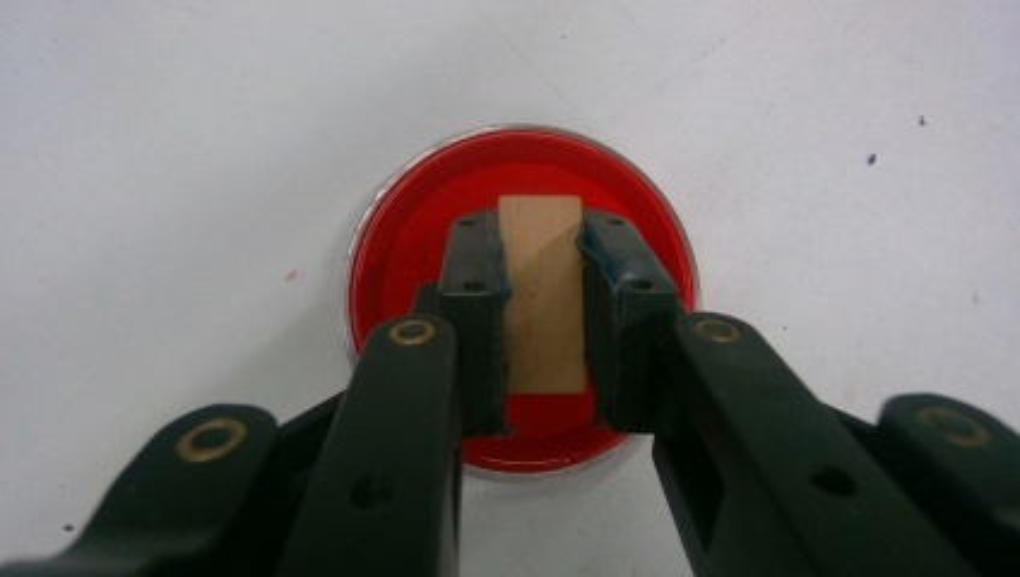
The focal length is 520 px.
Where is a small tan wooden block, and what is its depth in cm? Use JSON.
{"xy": [540, 219], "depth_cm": 10.4}
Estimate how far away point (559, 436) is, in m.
0.113
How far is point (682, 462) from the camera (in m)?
0.077
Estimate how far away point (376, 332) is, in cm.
7.8
